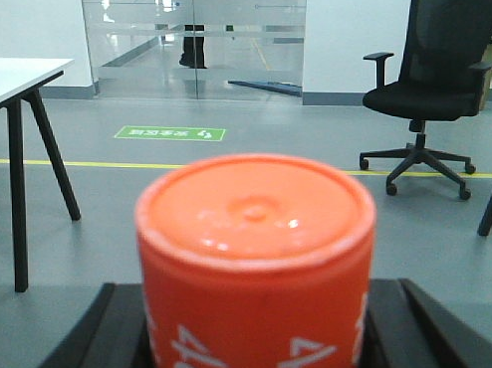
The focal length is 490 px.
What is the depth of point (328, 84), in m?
4.020
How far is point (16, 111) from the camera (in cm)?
168.3
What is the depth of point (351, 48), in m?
3.906
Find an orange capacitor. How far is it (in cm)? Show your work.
Pixel: (255, 241)
Edges: (144, 294), (366, 294)
Apparent span = 366 − 144 = 222 px
Real span ≈ 3.7 cm
Distance = focal length × real span / apparent span = 490 × 3.7 / 222 = 8.2 cm
